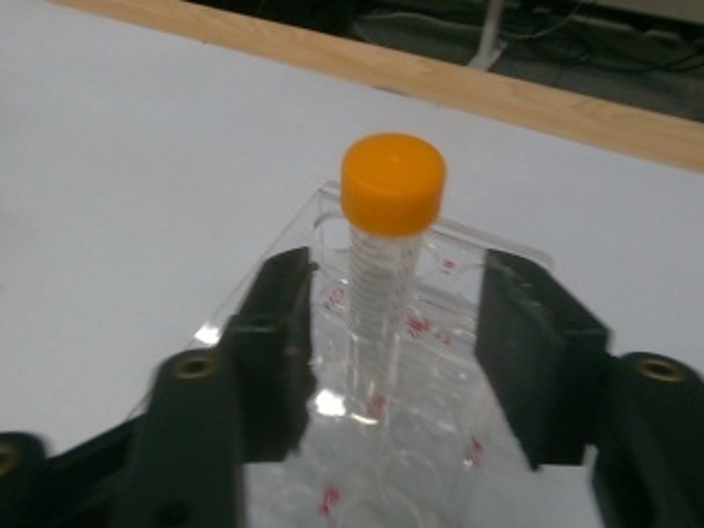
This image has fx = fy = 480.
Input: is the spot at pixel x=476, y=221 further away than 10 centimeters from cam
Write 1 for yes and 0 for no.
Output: 1
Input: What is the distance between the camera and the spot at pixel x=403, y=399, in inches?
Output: 7.2 inches
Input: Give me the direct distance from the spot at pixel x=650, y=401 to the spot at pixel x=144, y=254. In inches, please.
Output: 9.0 inches
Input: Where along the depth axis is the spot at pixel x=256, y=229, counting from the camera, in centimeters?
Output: 24.9 centimeters
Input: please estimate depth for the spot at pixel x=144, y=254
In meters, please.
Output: 0.238 meters
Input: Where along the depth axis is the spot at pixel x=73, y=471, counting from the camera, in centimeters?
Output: 6.1 centimeters
